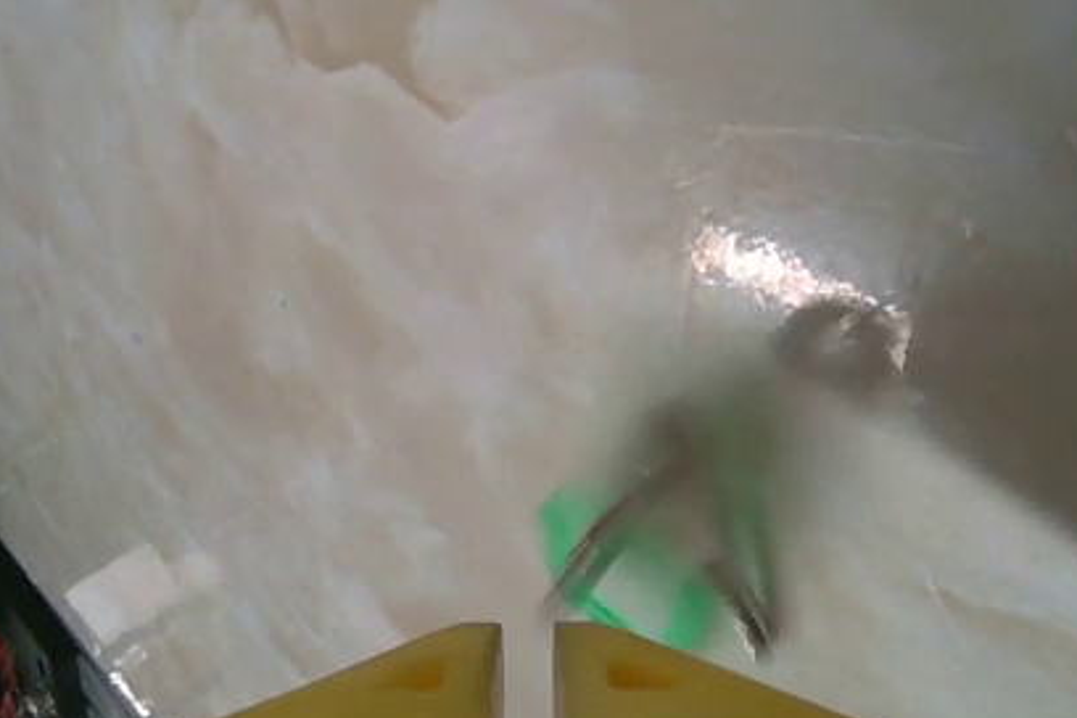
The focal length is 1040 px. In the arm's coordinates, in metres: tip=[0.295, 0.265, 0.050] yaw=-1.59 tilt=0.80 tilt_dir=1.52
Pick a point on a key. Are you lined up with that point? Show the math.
Key: pixel (603, 547)
Going straight down, the gripper lands at: (771, 491)
Error right in the picture ≈ -0.025 m
Error up in the picture ≈ -0.021 m
Picture right, in the arm's axes = (cos(yaw), sin(yaw)) = (cos(-1.59), sin(-1.59)) = (-0.019, -1.000)
Picture up, in the arm's axes = (-sin(yaw), cos(yaw)) = (1.000, -0.019)
Move = error right × picture right + error up × picture up = -0.025 × (-0.019, -1.000) + (-0.021) × (1.000, -0.019) = (-0.021, 0.025) m
Goal = tip + move = (0.295, 0.265) + (-0.021, 0.025) = (0.274, 0.290) m
Length of the move = √((-0.021)² + 0.025²) = 0.033 m
Lined up (within 0.02 m)? 0.033 ≥ 0.02, so no
